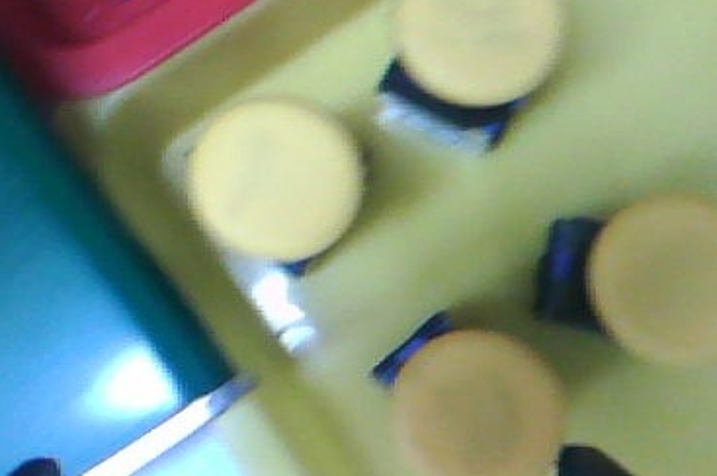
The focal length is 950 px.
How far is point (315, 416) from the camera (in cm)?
27.0
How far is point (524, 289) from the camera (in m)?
0.277
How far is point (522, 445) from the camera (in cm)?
21.1
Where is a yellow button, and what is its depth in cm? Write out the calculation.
Pixel: (477, 398)
Opposite edges: (434, 473), (527, 350)
Apparent size = sqrt((527 - 434)^2 + (473 - 350)^2) = 154 px
True size ≈ 3.4 cm
Distance = focal length * true size / apparent size = 950 * 3.4 / 154 = 21.0 cm
